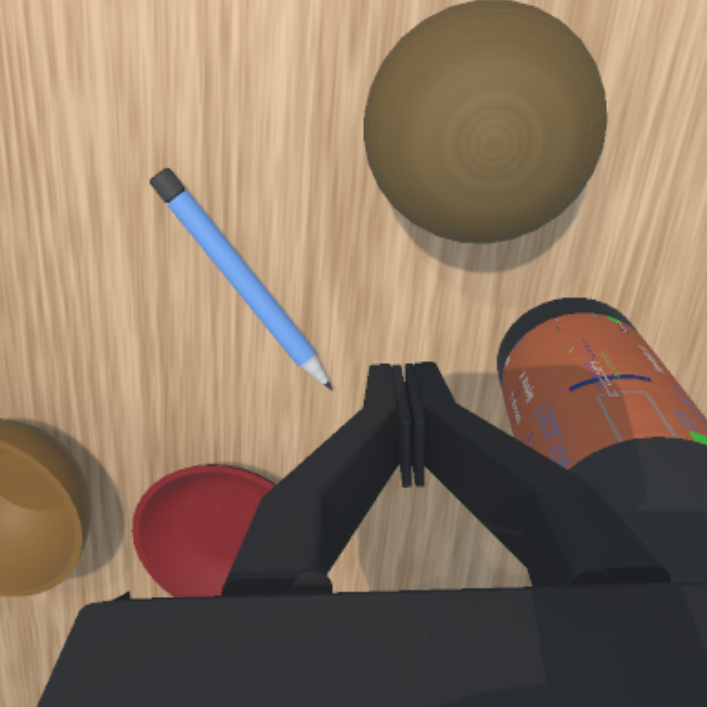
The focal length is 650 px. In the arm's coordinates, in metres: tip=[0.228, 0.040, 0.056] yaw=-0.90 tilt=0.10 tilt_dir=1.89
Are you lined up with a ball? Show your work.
Ball: pixel (485, 121)
Spot straight below the gripper: (406, 262)
Error right in the image ≈ 0.020 m
Error up in the image ≈ 0.057 m
Image right, in the arm's axes = (cos(yaw), sin(yaw)) = (cos(-0.90), sin(-0.90)) = (0.622, -0.783)
Image up, in the arm's axes = (-sin(yaw), cos(yaw)) = (0.783, 0.622)
Move = error right * image right + error up * image up = 0.020 * (0.622, -0.783) + 0.057 * (0.783, 0.622) = (0.057, 0.020) m
New position = tip + move = (0.228, 0.040) + (0.057, 0.020) = (0.285, 0.060) m
Length of the move = sqrt(0.057^2 + 0.020^2) = 0.060 m
Lined up (within 0.02 m)? 0.060 >= 0.02, so no
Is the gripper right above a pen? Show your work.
Pen: pixel (236, 273)
Spot straight below the gripper: (406, 262)
Error right in the image ≈ -0.062 m
Error up in the image ≈ 0.001 m
Image right, in the arm's axes = (cos(yaw), sin(yaw)) = (cos(-0.90), sin(-0.90)) = (0.622, -0.783)
Image up, in the arm's axes = (-sin(yaw), cos(yaw)) = (0.783, 0.622)
Move = error right * image right + error up * image up = -0.062 * (0.622, -0.783) + 0.001 * (0.783, 0.622) = (-0.038, 0.049) m
New position = tip + move = (0.228, 0.040) + (-0.038, 0.049) = (0.190, 0.089) m
Length of the move = sqrt((-0.038)^2 + 0.049^2) = 0.062 m
Lined up (within 0.02 m)? 0.062 >= 0.02, so no
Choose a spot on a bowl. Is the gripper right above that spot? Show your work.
Bowl: pixel (196, 527)
Spot straight below the gripper: (406, 262)
Error right in the image ≈ -0.095 m
Error up in the image ≈ -0.120 m
Image right, in the arm's axes = (cos(yaw), sin(yaw)) = (cos(-0.90), sin(-0.90)) = (0.622, -0.783)
Image up, in the arm's axes = (-sin(yaw), cos(yaw)) = (0.783, 0.622)
Move = error right * image right + error up * image up = -0.095 * (0.622, -0.783) + (-0.120) * (0.783, 0.622) = (-0.153, 0.000) m
New position = tip + move = (0.228, 0.040) + (-0.153, 0.000) = (0.075, 0.040) m
Length of the move = sqrt((-0.153)^2 + 0.000^2) = 0.153 m
Lined up (within 0.02 m)? 0.153 >= 0.02, so no
